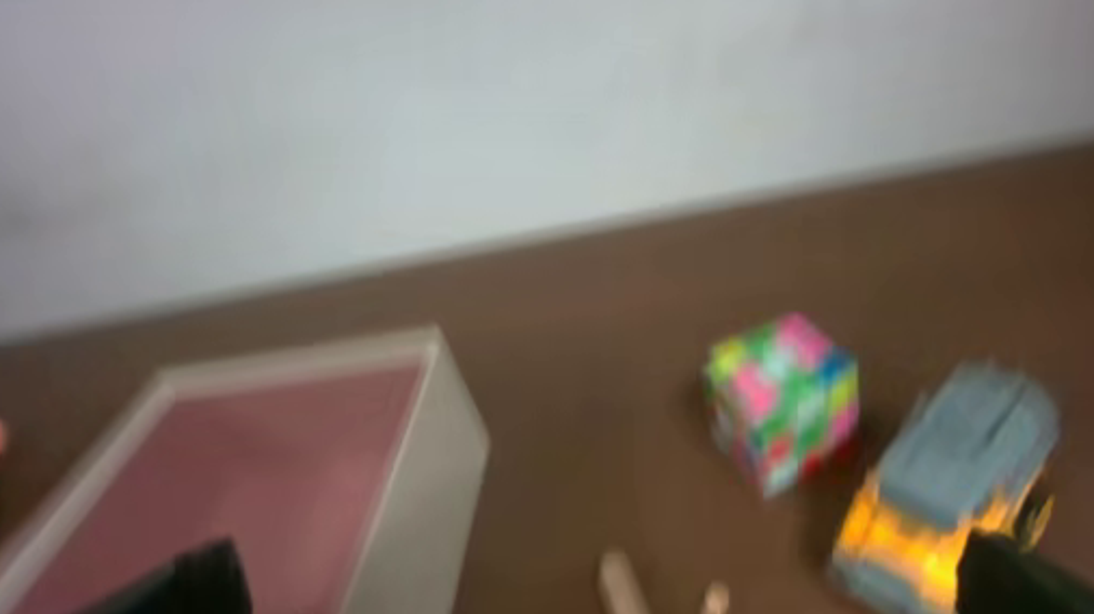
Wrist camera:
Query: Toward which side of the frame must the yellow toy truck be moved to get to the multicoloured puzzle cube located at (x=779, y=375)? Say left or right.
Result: Left
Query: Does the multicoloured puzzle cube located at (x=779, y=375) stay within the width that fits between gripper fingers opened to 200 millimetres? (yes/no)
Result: Yes
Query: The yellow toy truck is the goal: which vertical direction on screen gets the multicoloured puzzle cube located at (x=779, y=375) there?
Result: Down
